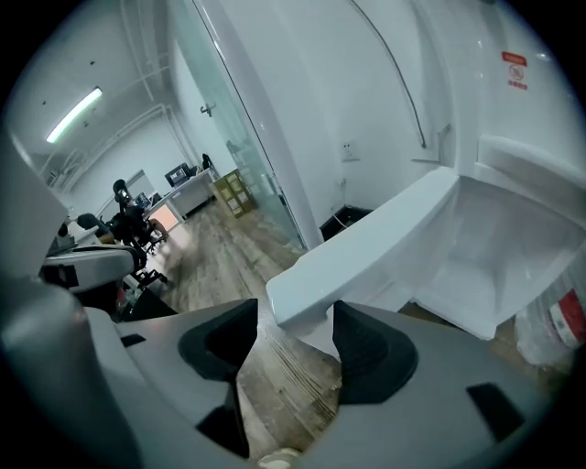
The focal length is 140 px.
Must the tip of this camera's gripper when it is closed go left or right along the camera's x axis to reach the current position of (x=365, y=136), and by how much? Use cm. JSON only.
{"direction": "right", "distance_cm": 26.3}

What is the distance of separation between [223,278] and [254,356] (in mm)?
507

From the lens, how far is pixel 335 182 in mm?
614

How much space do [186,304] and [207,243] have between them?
2.347 ft

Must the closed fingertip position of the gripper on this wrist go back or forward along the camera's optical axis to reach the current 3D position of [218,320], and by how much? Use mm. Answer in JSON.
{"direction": "back", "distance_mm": 49}

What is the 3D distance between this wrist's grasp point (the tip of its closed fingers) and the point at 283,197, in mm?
462

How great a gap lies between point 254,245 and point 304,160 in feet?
2.113

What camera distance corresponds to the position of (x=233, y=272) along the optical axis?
2.589ft

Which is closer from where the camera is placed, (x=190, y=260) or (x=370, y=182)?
(x=370, y=182)

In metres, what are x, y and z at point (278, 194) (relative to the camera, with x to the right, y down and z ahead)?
(-0.061, -0.155, 0.531)

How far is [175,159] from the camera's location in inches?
98.99

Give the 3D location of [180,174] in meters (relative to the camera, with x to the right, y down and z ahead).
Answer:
(-2.695, -1.414, 2.598)

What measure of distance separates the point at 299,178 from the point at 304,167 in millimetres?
48

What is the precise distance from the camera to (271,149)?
41.5cm

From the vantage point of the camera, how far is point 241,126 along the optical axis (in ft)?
1.395

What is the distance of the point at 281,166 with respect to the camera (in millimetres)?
451

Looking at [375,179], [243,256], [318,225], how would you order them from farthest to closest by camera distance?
[243,256] > [318,225] > [375,179]

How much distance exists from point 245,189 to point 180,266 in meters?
1.064

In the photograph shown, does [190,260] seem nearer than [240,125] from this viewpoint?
No

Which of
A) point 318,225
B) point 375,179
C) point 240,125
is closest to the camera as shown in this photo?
point 240,125

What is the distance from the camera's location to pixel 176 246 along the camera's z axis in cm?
168.7

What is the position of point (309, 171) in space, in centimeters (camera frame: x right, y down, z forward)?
(5.7, -24.4, 51.5)

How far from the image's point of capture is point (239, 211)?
1.486 m

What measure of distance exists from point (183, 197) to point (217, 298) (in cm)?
343.7

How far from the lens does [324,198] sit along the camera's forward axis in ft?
1.985

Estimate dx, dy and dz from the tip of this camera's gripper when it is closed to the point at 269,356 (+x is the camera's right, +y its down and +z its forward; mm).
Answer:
(-77, 365, 270)

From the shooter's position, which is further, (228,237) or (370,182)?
(228,237)
